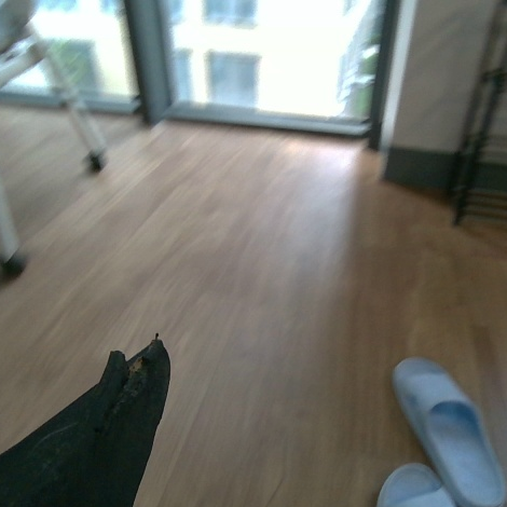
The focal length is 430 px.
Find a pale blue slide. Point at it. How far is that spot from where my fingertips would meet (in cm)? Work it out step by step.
Where the fingertips would meet: at (339, 356), depth ≈ 10.2 cm
Pale blue slide: at (442, 415), depth ≈ 60.3 cm
Ahead = object depth - fingertip depth = 60.3 - 10.2 = 50.1 cm
Right of the fingertips ≈ 19.0 cm
Down from the fingertips ≈ 19.0 cm
Straight-line distance = sqrt(ahead^2 + right^2 + down^2) = sqrt(50.1^2 + 19.0^2 + 19.0^2) = 56.9 cm
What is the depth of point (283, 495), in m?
0.537
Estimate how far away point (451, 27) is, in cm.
100.9
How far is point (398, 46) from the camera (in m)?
1.136
